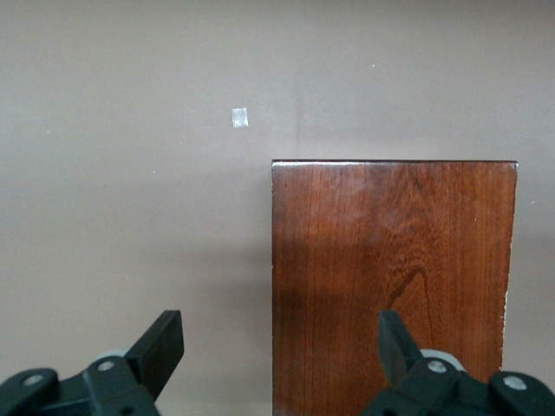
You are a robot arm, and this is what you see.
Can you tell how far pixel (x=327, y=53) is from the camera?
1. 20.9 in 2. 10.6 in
1
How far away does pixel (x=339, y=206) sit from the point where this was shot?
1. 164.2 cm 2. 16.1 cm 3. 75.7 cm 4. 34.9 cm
4
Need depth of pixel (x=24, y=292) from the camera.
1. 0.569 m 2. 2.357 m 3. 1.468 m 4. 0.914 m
1
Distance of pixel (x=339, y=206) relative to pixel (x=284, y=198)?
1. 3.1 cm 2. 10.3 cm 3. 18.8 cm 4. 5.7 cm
4
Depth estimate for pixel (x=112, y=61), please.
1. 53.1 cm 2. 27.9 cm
1
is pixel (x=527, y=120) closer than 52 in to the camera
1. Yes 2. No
1
